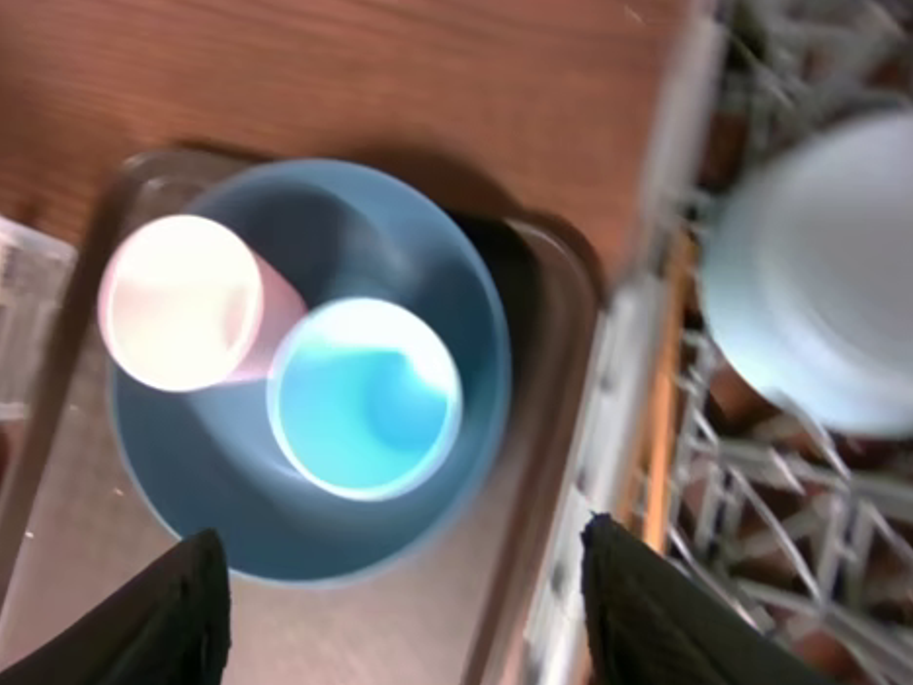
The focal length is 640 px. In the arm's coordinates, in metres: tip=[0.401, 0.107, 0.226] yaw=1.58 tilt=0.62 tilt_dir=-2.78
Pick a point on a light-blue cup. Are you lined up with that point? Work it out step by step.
Light-blue cup: pixel (365, 393)
Spot straight below the gripper: (507, 482)
Gap right in the image ≈ -0.069 m
Gap up in the image ≈ 0.044 m
Image right, in the arm's axes = (cos(yaw), sin(yaw)) = (cos(1.58), sin(1.58)) = (-0.009, 1.000)
Image up, in the arm's axes = (-sin(yaw), cos(yaw)) = (-1.000, -0.009)
Move = gap right × image right + gap up × image up = -0.069 × (-0.009, 1.000) + 0.044 × (-1.000, -0.009) = (-0.043, -0.069) m
Goal = tip + move = (0.401, 0.107) + (-0.043, -0.069) = (0.358, 0.038) m
Distance to move = √((-0.043)² + (-0.069)²) = 0.081 m
Lined up (within 0.02 m)? 0.081 ≥ 0.02, so no
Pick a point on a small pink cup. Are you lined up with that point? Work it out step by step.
Small pink cup: pixel (199, 309)
Spot straight below the gripper: (507, 482)
Gap right in the image ≈ -0.124 m
Gap up in the image ≈ 0.076 m
Image right, in the arm's axes = (cos(yaw), sin(yaw)) = (cos(1.58), sin(1.58)) = (-0.009, 1.000)
Image up, in the arm's axes = (-sin(yaw), cos(yaw)) = (-1.000, -0.009)
Move = gap right × image right + gap up × image up = -0.124 × (-0.009, 1.000) + 0.076 × (-1.000, -0.009) = (-0.075, -0.125) m
Goal = tip + move = (0.401, 0.107) + (-0.075, -0.125) = (0.326, -0.018) m
Distance to move = √((-0.075)² + (-0.125)²) = 0.146 m
Lined up (within 0.02 m)? 0.146 ≥ 0.02, so no
